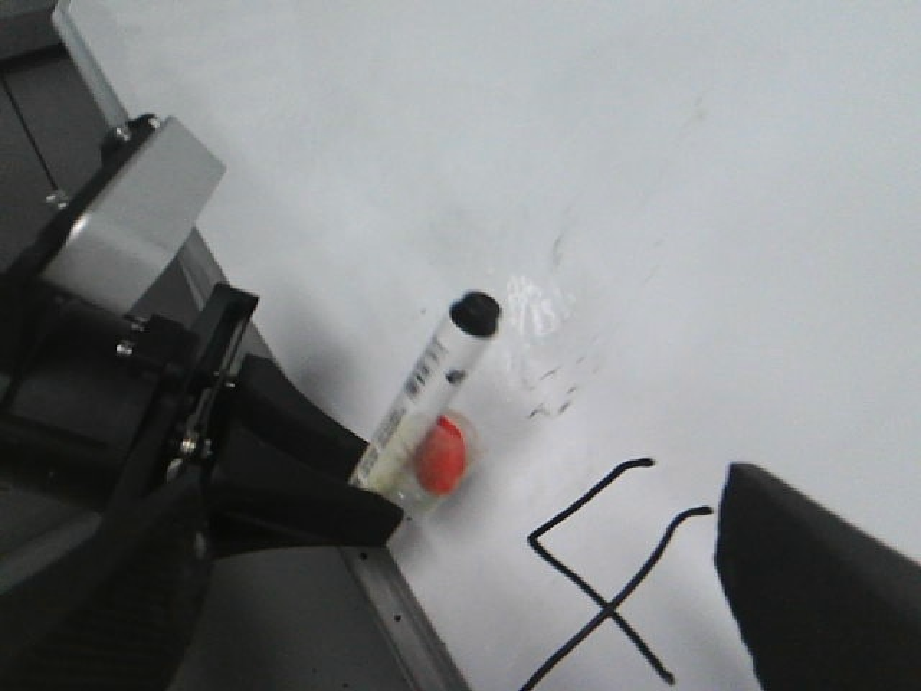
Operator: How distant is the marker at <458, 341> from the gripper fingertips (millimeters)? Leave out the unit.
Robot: 95
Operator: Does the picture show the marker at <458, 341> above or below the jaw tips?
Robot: above
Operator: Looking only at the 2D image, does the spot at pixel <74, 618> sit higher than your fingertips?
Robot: no
